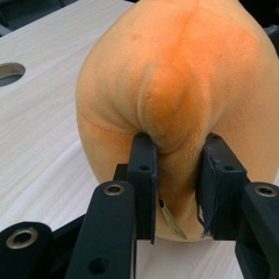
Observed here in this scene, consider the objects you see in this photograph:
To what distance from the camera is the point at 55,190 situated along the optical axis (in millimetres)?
201

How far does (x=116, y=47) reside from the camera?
9.6 cm

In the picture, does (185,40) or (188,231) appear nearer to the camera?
(185,40)

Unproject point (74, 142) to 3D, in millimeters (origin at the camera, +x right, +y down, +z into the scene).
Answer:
(-58, 3, 232)

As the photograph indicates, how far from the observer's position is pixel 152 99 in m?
0.084

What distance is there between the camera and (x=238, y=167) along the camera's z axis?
78 millimetres

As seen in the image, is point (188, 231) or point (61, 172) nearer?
point (188, 231)

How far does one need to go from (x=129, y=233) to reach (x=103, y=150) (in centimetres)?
6.4

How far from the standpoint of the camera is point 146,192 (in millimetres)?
79

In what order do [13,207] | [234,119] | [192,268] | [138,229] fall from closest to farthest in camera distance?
[138,229]
[234,119]
[192,268]
[13,207]

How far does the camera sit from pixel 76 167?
21.5 cm

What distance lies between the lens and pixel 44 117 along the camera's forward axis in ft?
0.841

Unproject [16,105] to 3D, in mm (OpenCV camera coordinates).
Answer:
(-128, -36, 272)

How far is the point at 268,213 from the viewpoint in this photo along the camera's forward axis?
0.061 metres

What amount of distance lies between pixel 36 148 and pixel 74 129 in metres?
0.037

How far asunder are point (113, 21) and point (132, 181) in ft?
1.210

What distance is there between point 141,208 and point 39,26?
397 mm

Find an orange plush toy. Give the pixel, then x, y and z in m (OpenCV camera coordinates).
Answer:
(181,74), at (0.014, -0.022, 0.084)
